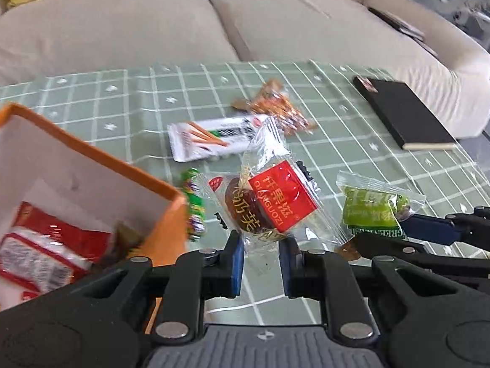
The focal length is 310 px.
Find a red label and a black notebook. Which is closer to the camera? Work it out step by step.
Red label: at (281, 191), depth ≈ 13.2 cm
Black notebook: at (405, 115), depth ≈ 54.0 cm
Comparison: 13.2 < 54.0
Closer: red label
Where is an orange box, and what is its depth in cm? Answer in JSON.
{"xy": [17, 157], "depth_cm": 25.4}
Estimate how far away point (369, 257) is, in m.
0.200
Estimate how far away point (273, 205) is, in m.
0.130
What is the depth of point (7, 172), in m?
0.245
